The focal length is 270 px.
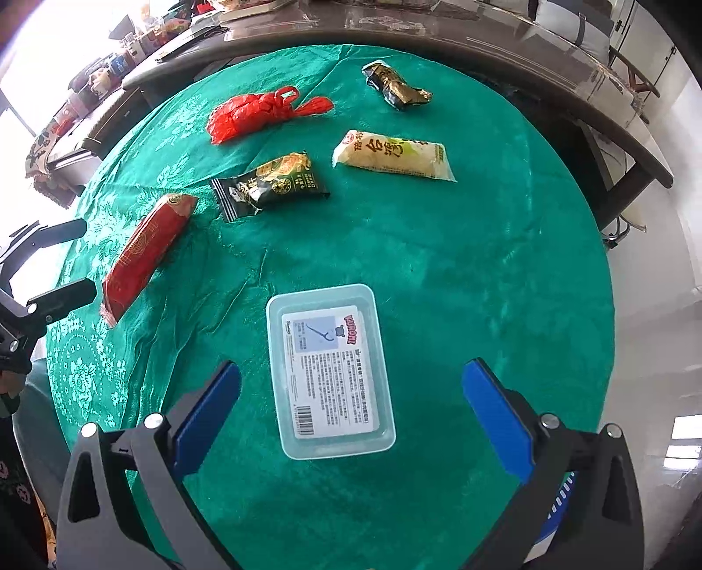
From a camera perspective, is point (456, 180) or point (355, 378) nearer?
point (355, 378)

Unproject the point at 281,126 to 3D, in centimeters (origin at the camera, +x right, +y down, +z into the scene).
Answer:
(-6.8, -16.2, 22.5)

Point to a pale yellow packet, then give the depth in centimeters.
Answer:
(391, 156), 18.9 centimeters

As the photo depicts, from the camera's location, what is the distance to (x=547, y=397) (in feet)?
0.474

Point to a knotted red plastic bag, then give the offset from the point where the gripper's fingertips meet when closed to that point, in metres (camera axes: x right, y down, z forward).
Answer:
(259, 112), offset (-0.085, -0.201, 0.071)

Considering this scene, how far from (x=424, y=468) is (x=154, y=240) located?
0.248 meters

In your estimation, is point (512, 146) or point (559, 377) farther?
point (512, 146)

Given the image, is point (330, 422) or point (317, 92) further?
point (317, 92)

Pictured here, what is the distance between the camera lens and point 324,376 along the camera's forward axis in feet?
0.419

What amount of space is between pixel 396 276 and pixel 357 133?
119mm

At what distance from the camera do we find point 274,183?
0.596 feet

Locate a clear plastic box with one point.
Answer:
(329, 368)

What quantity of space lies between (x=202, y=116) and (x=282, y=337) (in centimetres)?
30.1

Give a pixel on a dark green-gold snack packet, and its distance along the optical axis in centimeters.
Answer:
(272, 184), 18.1 centimeters

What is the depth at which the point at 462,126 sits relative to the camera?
22.1 centimetres

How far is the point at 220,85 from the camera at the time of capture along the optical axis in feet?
0.887

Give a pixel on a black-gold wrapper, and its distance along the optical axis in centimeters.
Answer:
(397, 86), 21.0 centimeters

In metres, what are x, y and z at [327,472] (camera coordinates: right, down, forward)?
(-0.014, 0.111, 0.138)

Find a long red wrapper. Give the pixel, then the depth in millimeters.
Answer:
[145,250], 160 millimeters

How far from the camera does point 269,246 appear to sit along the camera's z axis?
18.4 cm

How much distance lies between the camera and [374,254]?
0.180 meters

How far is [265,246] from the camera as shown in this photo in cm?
18.5

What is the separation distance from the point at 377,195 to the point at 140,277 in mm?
193
